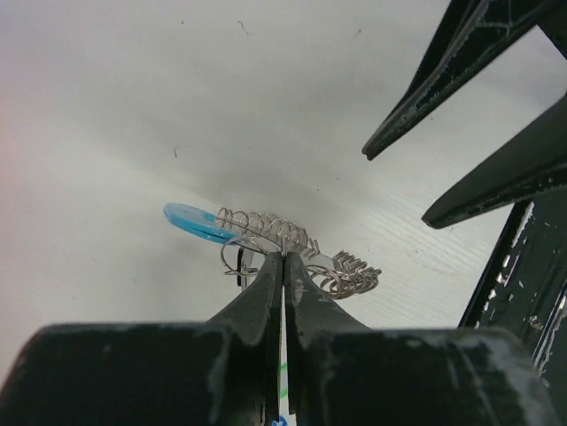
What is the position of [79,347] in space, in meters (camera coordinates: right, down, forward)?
(-0.020, 0.013, 0.032)

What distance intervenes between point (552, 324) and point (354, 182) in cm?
22.4

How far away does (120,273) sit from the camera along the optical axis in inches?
12.20

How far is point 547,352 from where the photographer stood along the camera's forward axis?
1.026 ft

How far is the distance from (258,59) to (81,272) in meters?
0.25

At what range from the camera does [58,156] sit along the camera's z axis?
0.31 metres

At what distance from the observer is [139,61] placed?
322mm

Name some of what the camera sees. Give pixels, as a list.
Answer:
- keyring (276, 232)

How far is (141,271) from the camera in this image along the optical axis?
1.019ft

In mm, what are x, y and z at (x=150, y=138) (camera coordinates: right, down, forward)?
(-128, -68, 318)

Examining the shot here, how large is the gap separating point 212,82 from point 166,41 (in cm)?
5.9

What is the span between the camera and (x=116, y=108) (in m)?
0.32

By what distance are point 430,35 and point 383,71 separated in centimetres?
6.0

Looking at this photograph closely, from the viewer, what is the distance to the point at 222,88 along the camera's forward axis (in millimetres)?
322

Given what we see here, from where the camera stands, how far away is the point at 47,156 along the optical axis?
31.4 cm

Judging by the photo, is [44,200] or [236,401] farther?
[44,200]

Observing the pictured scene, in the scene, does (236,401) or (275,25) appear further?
(275,25)

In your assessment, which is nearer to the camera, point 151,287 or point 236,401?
point 236,401
